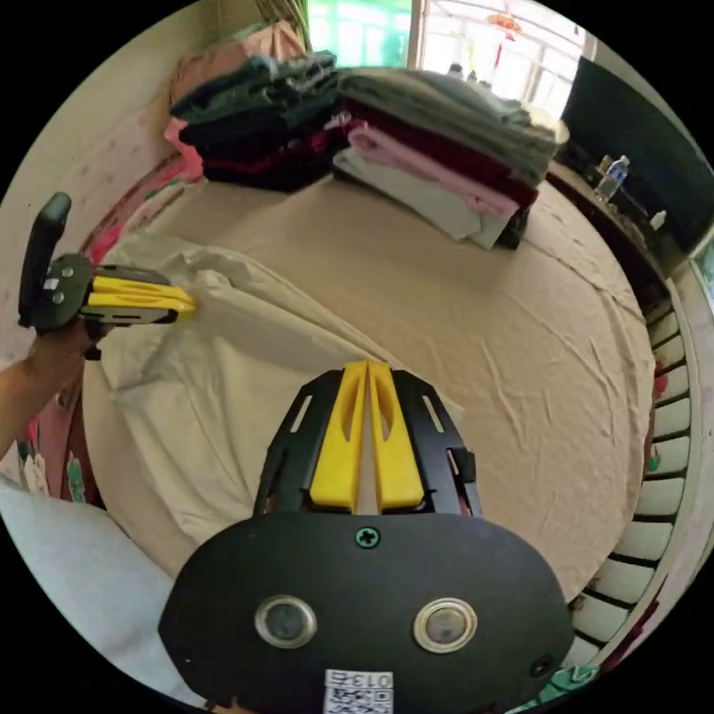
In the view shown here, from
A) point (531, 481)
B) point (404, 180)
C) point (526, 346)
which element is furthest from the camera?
point (404, 180)

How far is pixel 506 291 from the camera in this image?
0.897 ft

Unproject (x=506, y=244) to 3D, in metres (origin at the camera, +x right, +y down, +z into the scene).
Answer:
(0.245, -0.189, 0.294)

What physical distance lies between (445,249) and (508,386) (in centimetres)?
21.5

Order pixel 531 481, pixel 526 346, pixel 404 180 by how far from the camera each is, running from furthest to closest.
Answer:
pixel 404 180 > pixel 526 346 > pixel 531 481

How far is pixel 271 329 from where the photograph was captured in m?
0.220

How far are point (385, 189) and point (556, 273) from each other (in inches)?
13.33

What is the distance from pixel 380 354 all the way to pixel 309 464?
179 millimetres

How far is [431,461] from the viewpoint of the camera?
0.066 meters

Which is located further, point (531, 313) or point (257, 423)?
point (531, 313)

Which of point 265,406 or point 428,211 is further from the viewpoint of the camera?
point 428,211

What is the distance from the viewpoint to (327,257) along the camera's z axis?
0.296 m

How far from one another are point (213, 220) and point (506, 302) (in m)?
0.543

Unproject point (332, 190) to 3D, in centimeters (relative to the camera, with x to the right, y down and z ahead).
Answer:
(-4.9, -31.6, 35.9)

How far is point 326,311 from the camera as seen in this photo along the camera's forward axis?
24.0 centimetres

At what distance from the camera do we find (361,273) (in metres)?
0.284

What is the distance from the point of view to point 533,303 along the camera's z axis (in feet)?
0.877

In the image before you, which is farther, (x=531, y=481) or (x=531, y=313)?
(x=531, y=313)

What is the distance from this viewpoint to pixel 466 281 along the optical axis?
0.279 metres

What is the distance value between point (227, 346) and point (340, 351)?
0.137 metres

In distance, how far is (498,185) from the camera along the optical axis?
0.750 feet

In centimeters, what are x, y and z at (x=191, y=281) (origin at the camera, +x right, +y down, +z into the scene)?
(-23.4, -10.8, 25.8)

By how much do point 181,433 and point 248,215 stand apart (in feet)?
1.245
